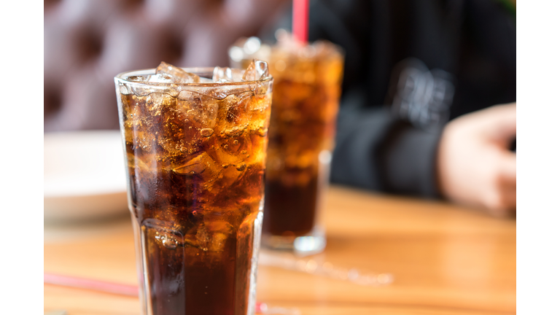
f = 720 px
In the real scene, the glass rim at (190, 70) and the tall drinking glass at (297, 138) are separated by 144 millimeters, point to point.
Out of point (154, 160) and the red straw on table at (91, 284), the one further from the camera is the red straw on table at (91, 284).
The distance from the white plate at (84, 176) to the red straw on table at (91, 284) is 232 millimeters.
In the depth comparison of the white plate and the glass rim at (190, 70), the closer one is the glass rim.
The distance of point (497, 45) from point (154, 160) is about 644 millimeters.
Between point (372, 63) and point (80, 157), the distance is 424 millimeters.
